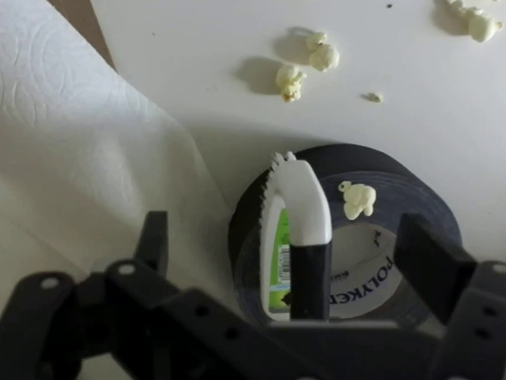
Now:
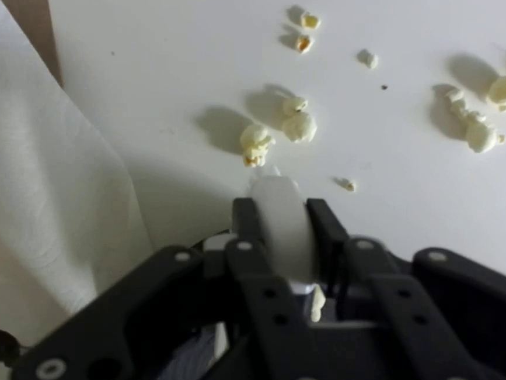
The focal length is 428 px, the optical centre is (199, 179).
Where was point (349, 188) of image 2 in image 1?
[376, 100]
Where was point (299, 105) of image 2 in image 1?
[320, 39]
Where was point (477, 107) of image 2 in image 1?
[473, 3]
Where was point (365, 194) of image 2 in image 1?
[390, 103]
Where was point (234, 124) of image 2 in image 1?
[267, 69]
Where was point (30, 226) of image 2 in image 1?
[121, 194]
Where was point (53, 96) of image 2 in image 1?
[115, 82]
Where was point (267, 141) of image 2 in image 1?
[299, 76]
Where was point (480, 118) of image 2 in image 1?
[478, 12]
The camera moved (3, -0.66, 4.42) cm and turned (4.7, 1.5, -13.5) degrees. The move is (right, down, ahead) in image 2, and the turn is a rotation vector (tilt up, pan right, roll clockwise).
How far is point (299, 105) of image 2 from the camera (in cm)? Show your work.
Same point in image 1: (320, 39)
Lens distortion: small
Without the rotation = (320, 39) rotated by (-4.7, -1.5, 13.5) degrees = (330, 107)
Disparity in x = 330 - 299 = 31 px
Pixels from centre = 330 - 199 = 131 px
Depth = (focal length * move right - pixels from centre * move ahead) / disparity = (428 * 3 - 131 * 4.42) / 31 = (1284 - 579.02) / 31 = 704.98 / 31 = 22.7 cm
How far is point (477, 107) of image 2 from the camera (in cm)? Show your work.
Same point in image 1: (473, 3)
Lens distortion: small
Without the rotation = (473, 3) rotated by (-4.7, -1.5, 13.5) degrees = (479, 109)
Disparity in x = 479 - 477 = 2 px, too small to triangulate
Depth by eye ≈ 23.3 cm
